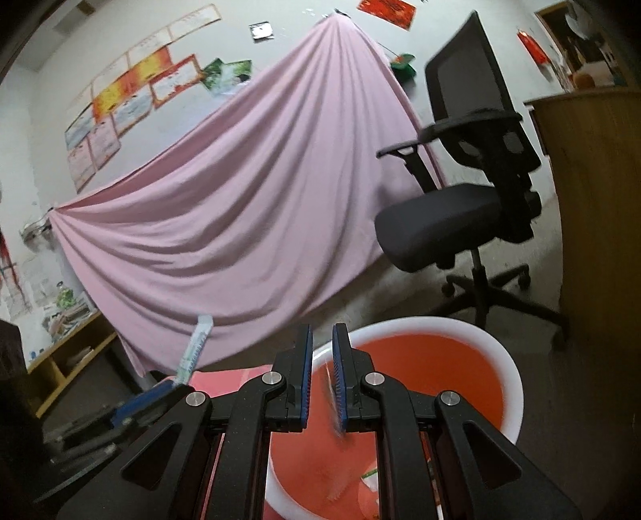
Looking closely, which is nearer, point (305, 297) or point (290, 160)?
point (290, 160)

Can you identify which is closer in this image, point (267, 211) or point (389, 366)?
point (389, 366)

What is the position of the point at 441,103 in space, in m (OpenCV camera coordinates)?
(0.432, -0.575, 0.639)

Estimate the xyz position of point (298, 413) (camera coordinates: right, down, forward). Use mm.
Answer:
(-6, 48, 70)

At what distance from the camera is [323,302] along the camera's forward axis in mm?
1043

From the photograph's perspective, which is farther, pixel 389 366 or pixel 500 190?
pixel 500 190

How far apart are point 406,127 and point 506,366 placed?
3.425 feet

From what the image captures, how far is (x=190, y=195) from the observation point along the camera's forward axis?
0.883 metres

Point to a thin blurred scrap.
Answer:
[335, 408]

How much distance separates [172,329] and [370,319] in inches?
37.62

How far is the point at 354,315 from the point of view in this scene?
1.167 metres

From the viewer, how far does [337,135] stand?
90.2cm

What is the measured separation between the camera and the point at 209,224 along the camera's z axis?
917 mm

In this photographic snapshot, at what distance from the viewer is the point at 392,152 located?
0.792m

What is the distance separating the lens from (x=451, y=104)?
59.8cm

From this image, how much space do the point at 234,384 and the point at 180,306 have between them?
79.9 centimetres

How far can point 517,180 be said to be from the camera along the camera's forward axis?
0.328 m

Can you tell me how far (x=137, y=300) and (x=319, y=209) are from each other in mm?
927
